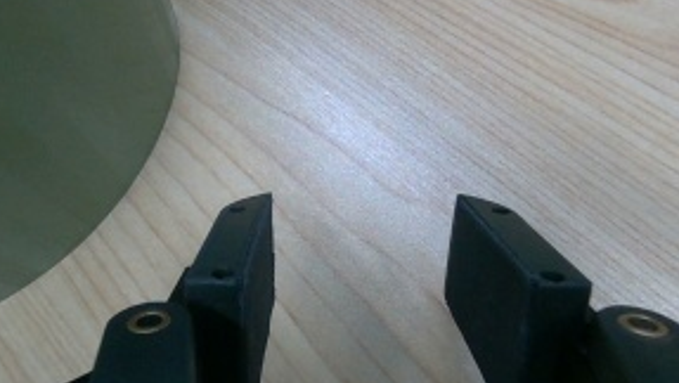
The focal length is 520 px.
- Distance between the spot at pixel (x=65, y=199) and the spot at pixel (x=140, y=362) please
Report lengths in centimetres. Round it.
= 8
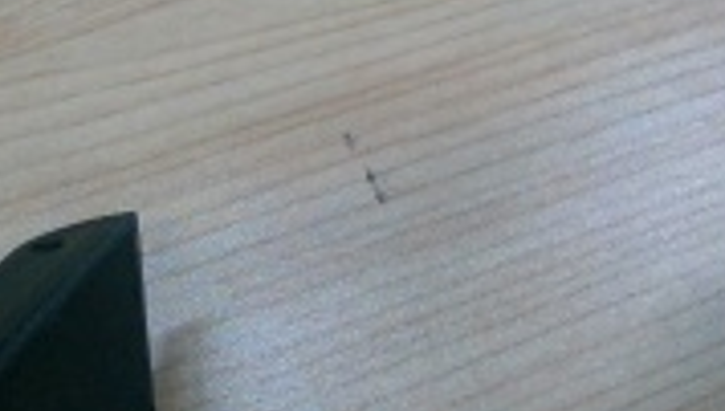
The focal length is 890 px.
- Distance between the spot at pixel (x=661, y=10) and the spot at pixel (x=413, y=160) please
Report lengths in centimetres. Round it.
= 4
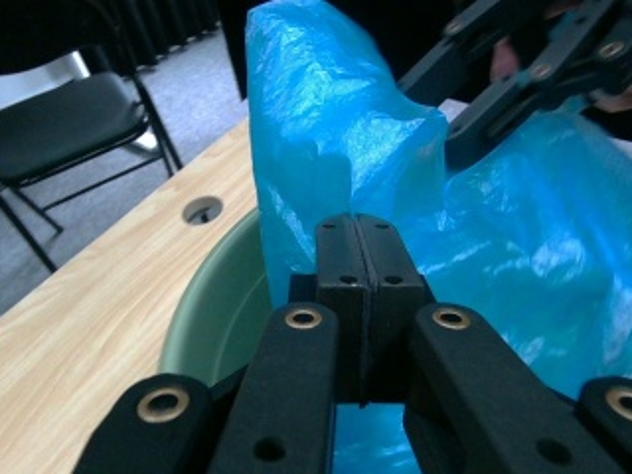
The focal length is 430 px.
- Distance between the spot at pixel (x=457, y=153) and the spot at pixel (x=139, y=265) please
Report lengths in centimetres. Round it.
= 38
